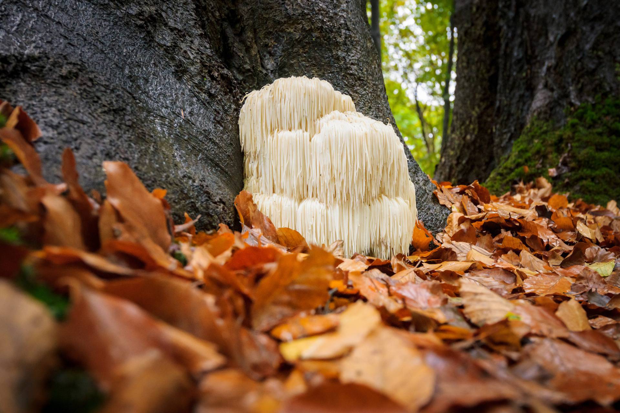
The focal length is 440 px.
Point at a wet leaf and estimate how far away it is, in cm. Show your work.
Location: (136, 205)
Edge pixels: (105, 161), (167, 248)
Apparent span = sqrt((167 - 105)**2 + (248 - 161)**2) = 107 px
Actual span ~ 8.1 cm
Depth = focal length * actual span / apparent span = 440 * 8.1 / 107 = 33.3 cm
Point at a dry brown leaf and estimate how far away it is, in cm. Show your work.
Location: (126, 337)
Edge pixels: (62, 324), (224, 359)
Apparent span = sqrt((224 - 62)**2 + (359 - 324)**2) = 166 px
Actual span ~ 7.9 cm
Depth = focal length * actual span / apparent span = 440 * 7.9 / 166 = 20.9 cm
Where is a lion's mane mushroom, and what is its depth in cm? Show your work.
Location: (326, 168)
Edge pixels: (247, 95), (408, 246)
Apparent span = sqrt((408 - 247)**2 + (246 - 95)**2) = 221 px
Actual span ~ 26.8 cm
Depth = focal length * actual span / apparent span = 440 * 26.8 / 221 = 53.4 cm
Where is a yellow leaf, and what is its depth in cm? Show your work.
Location: (338, 339)
Edge pixels: (284, 359), (379, 313)
Apparent span = sqrt((379 - 284)**2 + (359 - 313)**2) = 106 px
Actual span ~ 6.5 cm
Depth = focal length * actual span / apparent span = 440 * 6.5 / 106 = 27.0 cm
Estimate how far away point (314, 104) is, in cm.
54.2
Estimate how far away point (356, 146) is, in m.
0.50
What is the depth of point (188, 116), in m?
0.52
